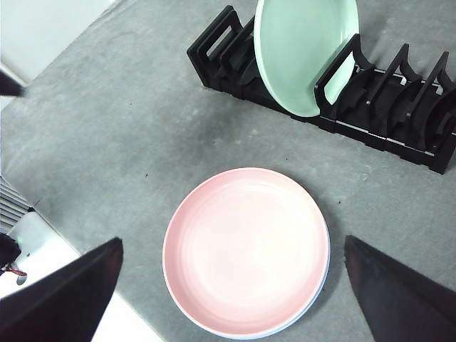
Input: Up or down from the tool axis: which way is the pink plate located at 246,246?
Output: Down
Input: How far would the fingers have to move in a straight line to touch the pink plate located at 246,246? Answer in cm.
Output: About 28.7 centimeters
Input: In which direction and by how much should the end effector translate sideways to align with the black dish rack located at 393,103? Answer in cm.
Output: Right: 20.4 centimeters
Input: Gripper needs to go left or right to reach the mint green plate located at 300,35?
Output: Right
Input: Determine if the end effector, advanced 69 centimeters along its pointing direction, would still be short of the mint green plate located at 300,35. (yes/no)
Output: No
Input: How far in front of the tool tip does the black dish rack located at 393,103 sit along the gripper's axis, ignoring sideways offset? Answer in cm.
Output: About 31.0 centimeters
